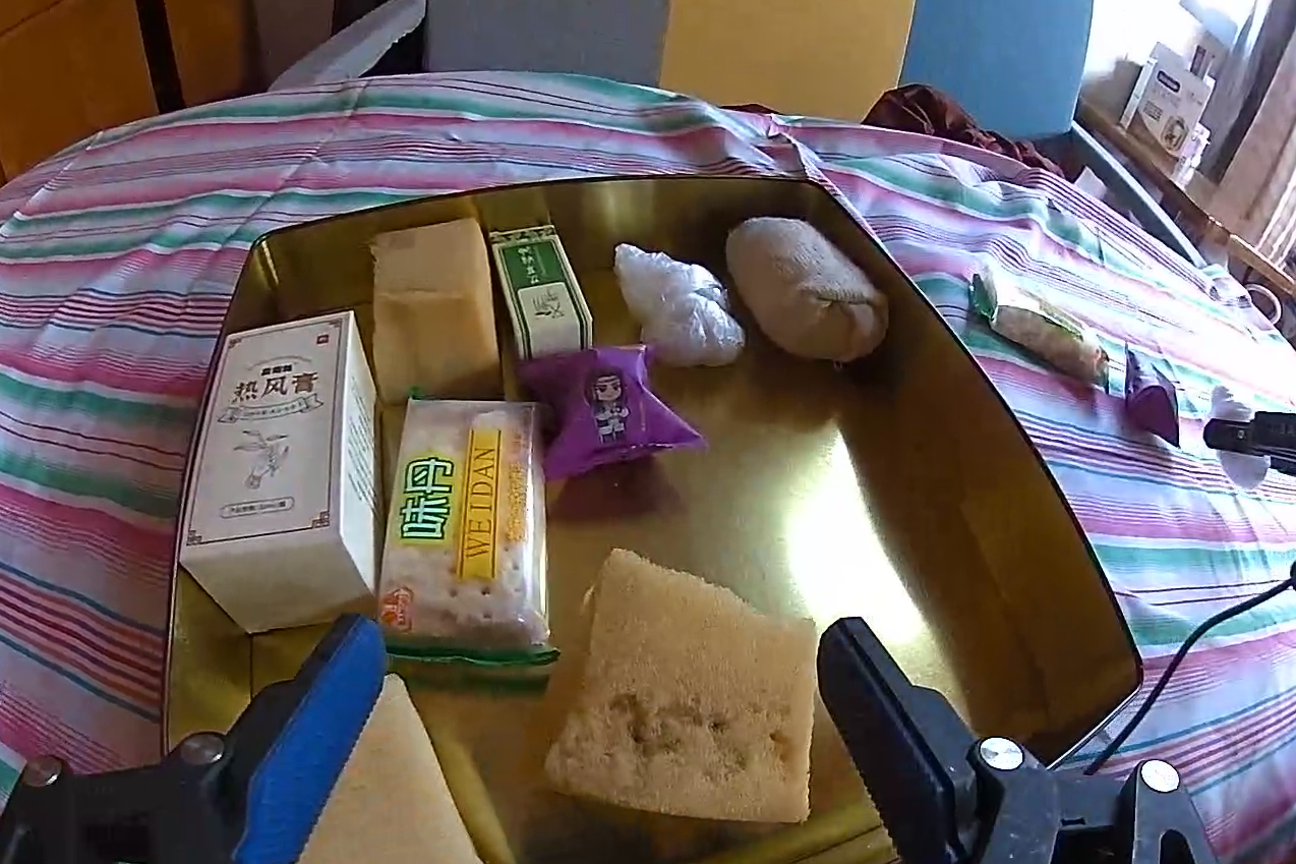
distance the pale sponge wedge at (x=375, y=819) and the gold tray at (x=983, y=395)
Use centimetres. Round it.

around 24 centimetres

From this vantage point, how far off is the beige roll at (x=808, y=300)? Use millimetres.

around 246 millimetres

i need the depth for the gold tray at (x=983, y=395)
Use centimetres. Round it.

around 21 centimetres

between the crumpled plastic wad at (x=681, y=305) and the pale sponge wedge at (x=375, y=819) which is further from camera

the crumpled plastic wad

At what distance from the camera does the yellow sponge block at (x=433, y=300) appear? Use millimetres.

around 209 millimetres

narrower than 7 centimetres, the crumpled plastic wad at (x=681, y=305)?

yes

